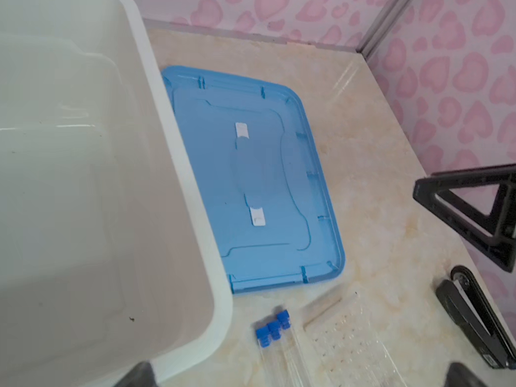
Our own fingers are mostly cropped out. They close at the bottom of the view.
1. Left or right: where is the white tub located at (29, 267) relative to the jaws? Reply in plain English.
Left.
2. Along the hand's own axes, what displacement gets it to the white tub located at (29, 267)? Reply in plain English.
You'd move 25.7 centimeters to the left, 12.0 centimeters down and 20.1 centimeters forward.
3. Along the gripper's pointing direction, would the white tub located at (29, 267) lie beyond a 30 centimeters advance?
No
